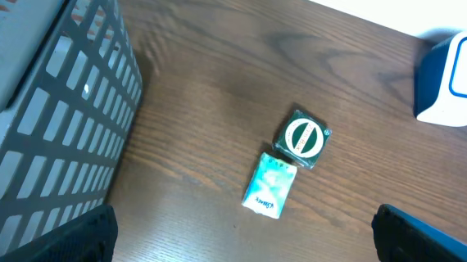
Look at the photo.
Q1. To put the teal pack located at <274, 173> on the opposite side of the white barcode scanner located at <458, 77> in the camera's view, should it be moved left or right?
A1. right

Q2. Moving sideways, through which edge could the white barcode scanner located at <458, 77> leave the frame only after the longer trip: right or left?
A2. left

Q3. If I crop the image to keep only what lies left of the gripper, will the teal pack located at <274, 173> still be in the crop?
A3. no

